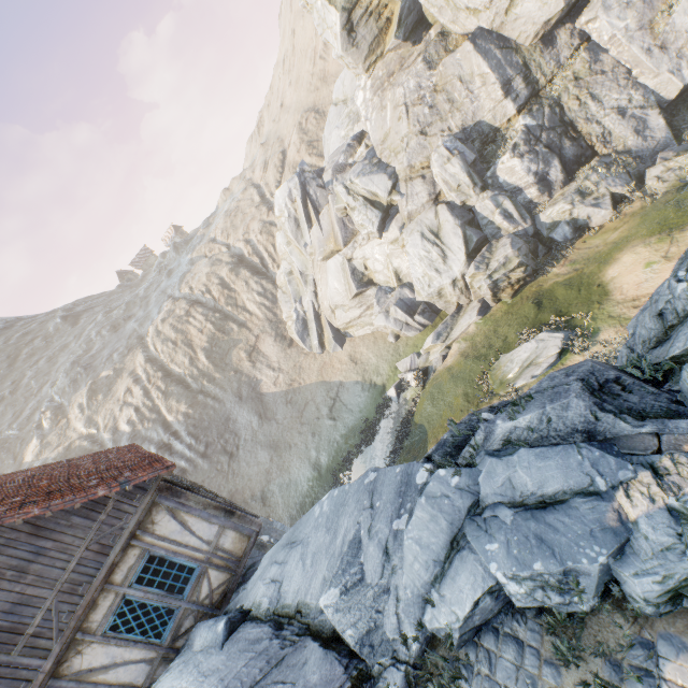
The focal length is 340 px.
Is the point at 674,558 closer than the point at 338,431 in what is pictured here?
Yes

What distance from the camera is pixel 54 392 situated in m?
52.8

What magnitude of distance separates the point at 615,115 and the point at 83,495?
1045 inches

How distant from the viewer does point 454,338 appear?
21328mm

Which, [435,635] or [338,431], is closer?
[435,635]

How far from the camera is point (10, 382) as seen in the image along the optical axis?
6675 cm

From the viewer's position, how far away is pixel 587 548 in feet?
12.7

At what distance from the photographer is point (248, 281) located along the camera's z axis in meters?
41.2

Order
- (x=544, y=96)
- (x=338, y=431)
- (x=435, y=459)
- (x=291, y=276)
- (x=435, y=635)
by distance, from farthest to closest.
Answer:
(x=291, y=276)
(x=338, y=431)
(x=544, y=96)
(x=435, y=459)
(x=435, y=635)

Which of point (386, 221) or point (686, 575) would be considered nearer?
point (686, 575)

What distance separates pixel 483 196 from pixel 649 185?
301 inches

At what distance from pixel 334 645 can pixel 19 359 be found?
9607 cm

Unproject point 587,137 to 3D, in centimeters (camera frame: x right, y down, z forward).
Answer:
(1307, -1111, 1847)

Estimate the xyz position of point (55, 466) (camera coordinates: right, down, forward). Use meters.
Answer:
(-9.59, 4.05, 11.43)

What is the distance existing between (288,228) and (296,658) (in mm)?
32702

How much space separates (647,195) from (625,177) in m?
1.77

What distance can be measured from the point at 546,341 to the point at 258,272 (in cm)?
3472

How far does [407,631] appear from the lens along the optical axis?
195 inches

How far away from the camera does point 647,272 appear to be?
43.5 ft

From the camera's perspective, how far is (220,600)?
8.48 metres

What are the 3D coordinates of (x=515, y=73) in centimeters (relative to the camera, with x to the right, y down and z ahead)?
(958, -1510, 1922)

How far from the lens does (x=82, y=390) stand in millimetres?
49875

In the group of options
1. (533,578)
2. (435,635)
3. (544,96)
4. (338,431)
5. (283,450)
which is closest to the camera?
(533,578)
